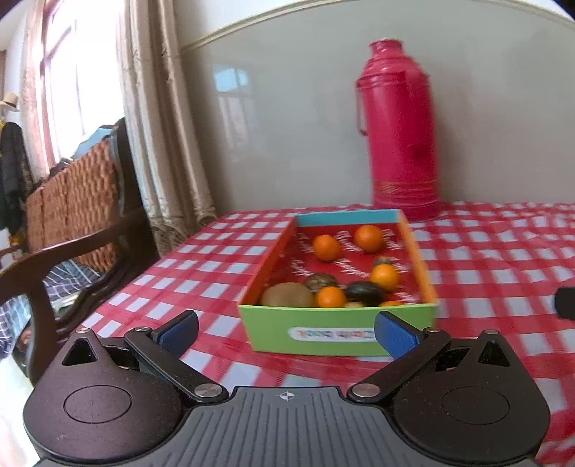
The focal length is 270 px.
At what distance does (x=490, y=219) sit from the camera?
1.338 feet

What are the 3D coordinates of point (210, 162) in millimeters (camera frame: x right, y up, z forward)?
(-225, 253, 736)

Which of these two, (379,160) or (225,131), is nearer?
(379,160)

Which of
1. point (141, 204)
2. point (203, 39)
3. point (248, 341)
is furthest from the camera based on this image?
point (141, 204)

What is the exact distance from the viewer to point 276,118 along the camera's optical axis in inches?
24.27

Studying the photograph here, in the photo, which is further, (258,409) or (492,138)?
(492,138)

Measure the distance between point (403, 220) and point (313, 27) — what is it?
52.2 centimetres

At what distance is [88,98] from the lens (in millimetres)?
924

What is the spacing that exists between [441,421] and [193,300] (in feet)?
1.12

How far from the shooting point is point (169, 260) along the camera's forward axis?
1.586ft

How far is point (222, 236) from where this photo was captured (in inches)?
21.81

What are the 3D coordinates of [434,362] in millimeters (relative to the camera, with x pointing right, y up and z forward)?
(49, -38, 74)

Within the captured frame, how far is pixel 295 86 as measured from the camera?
565 mm

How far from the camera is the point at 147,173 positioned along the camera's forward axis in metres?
0.64

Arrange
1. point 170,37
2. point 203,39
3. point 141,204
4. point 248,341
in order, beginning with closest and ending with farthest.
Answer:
point 248,341, point 170,37, point 203,39, point 141,204

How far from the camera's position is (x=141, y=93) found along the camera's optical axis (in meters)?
0.54

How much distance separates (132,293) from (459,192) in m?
0.71

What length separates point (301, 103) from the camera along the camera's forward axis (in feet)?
1.91

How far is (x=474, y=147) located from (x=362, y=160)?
281 millimetres

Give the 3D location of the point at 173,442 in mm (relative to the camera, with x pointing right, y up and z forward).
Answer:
(-23, -39, 40)

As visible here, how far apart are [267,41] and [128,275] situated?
0.77m

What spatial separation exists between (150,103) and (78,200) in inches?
22.58

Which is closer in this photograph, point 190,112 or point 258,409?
point 258,409
